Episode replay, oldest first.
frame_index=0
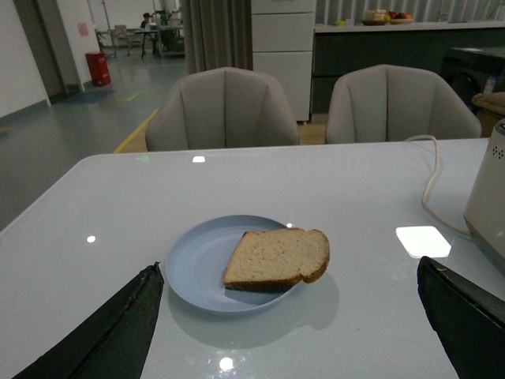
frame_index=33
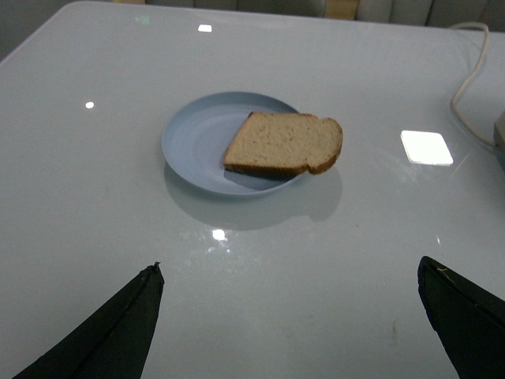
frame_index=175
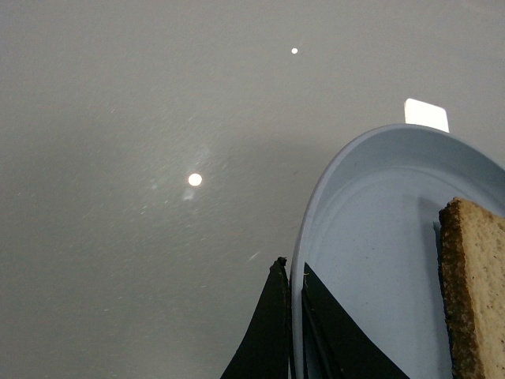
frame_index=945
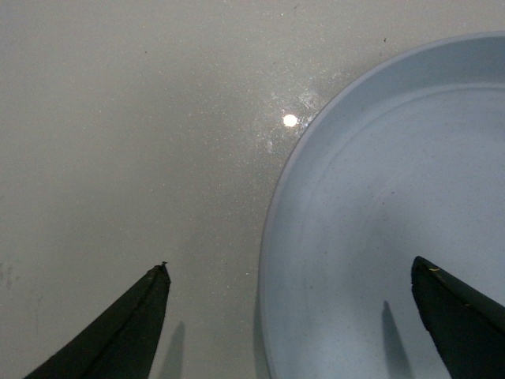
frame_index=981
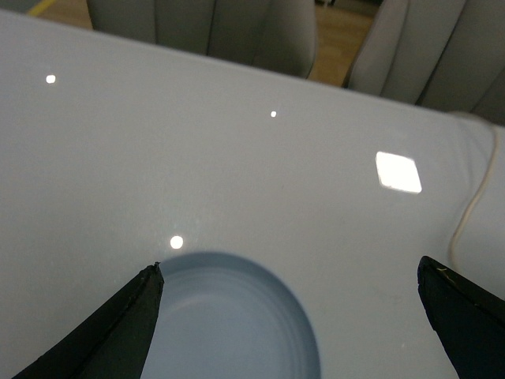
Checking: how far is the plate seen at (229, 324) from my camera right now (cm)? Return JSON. {"value_cm": 30.3}
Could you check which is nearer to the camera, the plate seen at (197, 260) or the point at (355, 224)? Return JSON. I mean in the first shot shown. {"value": "plate seen at (197, 260)"}
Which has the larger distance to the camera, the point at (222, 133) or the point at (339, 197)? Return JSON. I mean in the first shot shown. {"value": "point at (222, 133)"}
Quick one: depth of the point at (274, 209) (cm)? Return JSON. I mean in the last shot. {"value_cm": 40.1}
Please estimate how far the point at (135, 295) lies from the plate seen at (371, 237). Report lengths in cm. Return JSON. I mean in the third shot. {"value_cm": 12.8}
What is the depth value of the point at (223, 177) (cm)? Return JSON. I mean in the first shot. {"value_cm": 73.1}
